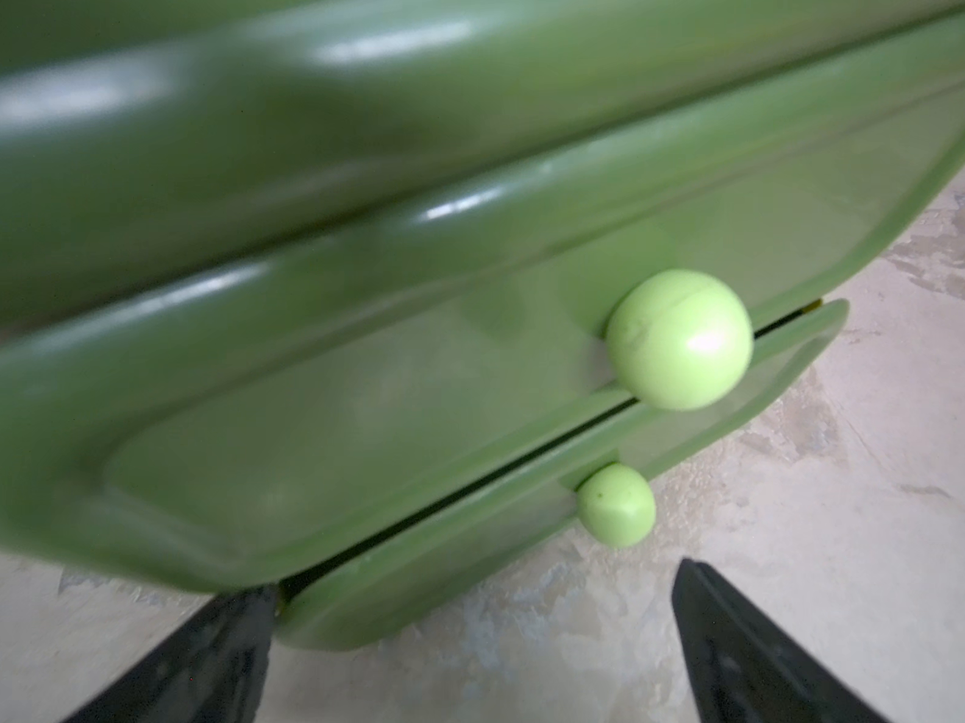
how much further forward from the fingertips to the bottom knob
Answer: 2.7 centimetres
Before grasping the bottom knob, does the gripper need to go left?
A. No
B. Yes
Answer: A
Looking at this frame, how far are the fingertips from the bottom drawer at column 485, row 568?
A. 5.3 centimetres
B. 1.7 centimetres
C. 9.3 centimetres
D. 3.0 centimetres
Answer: A
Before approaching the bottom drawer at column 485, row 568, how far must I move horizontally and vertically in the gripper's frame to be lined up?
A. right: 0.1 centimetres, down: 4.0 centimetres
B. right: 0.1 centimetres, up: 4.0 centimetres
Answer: A
